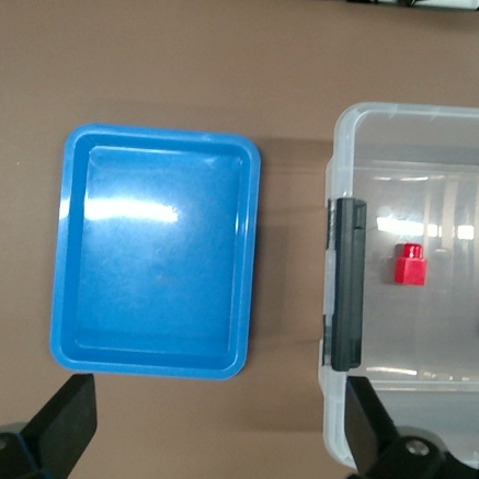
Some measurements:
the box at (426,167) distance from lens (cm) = 61.1
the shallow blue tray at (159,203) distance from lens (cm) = 59.7
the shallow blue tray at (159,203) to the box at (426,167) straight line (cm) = 38.6
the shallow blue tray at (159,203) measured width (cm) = 26.3
